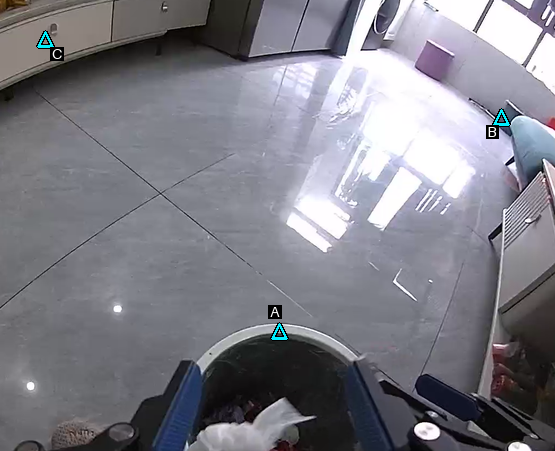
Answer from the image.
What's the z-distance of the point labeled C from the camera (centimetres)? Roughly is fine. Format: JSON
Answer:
{"estimate_cm": 95}
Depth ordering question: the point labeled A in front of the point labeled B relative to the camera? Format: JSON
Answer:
{"estimate": true}
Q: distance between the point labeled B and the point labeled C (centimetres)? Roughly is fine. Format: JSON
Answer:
{"estimate_cm": 361}
